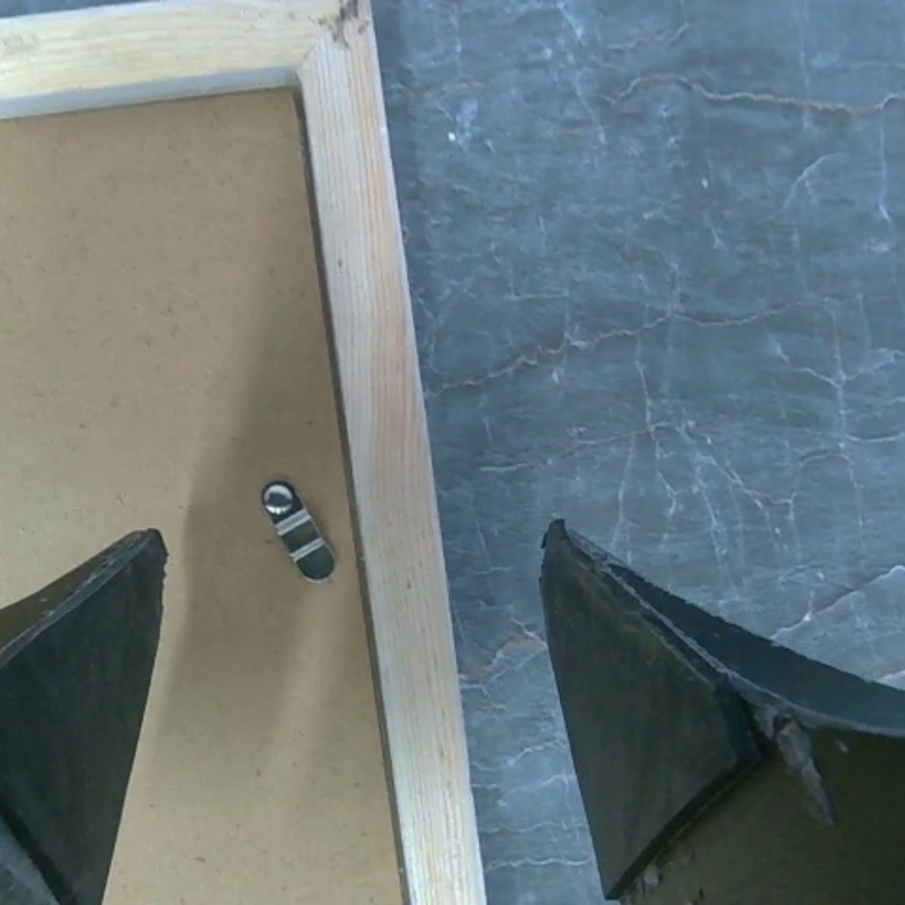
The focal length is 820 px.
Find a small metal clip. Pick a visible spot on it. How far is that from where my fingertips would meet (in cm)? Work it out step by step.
Where the fingertips would meet: at (351, 547), depth: about 15.0 cm
Small metal clip: at (300, 536), depth: about 17.3 cm
Ahead = object depth - fingertip depth = 17.3 - 15.0 = 2.3 cm
Right of the fingertips: about -1.1 cm
Down from the fingertips: about 0.0 cm
Distance = sqrt(ahead^2 + right^2 + down^2) = sqrt(2.3^2 + (-1.1)^2 + 0.0^2) = 2.5 cm
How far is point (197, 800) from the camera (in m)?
0.178
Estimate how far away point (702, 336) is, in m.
0.184
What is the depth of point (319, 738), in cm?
17.8
